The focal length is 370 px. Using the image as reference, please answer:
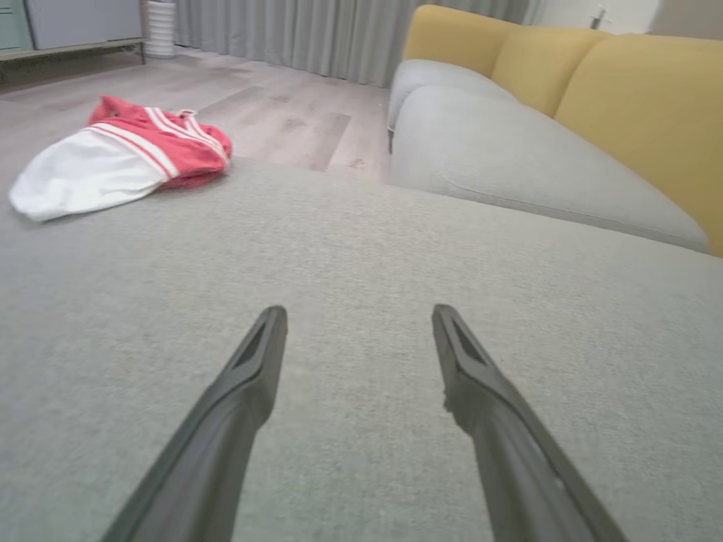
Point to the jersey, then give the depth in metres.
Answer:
(124,154), 0.328 metres

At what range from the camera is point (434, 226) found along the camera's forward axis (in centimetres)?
35.9

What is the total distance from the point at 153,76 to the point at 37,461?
108.39 inches

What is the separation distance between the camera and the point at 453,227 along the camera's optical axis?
1.194ft

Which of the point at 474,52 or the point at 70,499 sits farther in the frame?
the point at 474,52

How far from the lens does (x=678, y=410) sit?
21.7 centimetres

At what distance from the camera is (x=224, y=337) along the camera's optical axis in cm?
20.8

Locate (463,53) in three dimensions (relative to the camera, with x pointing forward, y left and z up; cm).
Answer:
(251.2, -68.7, 146.4)

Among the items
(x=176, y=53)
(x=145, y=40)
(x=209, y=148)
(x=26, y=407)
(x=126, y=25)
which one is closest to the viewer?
(x=26, y=407)

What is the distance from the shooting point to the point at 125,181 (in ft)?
1.053

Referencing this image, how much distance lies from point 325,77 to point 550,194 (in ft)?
10.506

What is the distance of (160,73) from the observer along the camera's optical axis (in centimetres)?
239.6

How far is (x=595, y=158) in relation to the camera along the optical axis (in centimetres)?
86.0

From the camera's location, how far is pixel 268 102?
223.3cm

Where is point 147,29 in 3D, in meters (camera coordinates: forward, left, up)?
(2.544, 1.482, 1.682)

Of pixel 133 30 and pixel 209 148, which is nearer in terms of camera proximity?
pixel 209 148

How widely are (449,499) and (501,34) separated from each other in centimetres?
292.4

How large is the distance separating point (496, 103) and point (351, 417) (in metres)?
1.344
